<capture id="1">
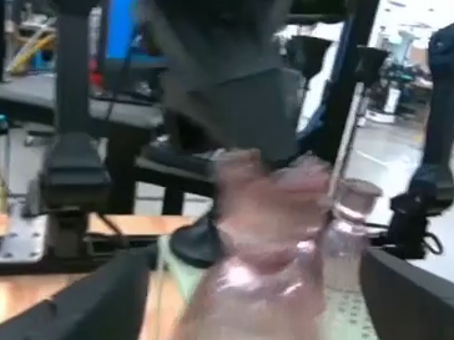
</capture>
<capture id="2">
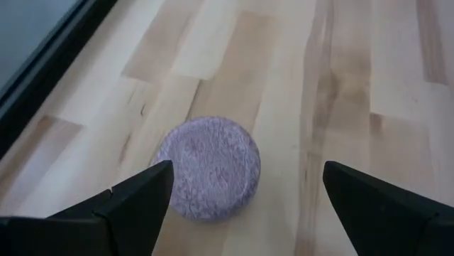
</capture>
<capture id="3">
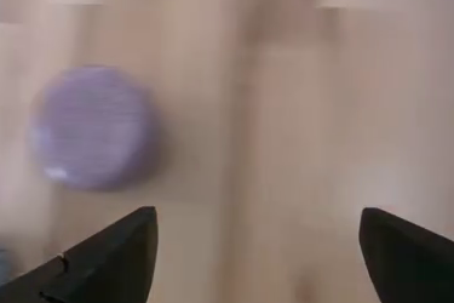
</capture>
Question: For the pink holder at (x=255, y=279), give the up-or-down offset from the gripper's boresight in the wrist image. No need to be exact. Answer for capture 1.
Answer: Roughly 2 centimeters down.

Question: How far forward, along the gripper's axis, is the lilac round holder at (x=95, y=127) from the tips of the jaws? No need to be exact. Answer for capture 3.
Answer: It's 8 centimeters.

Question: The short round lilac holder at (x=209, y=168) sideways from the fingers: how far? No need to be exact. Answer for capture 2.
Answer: That's 2 centimeters left.

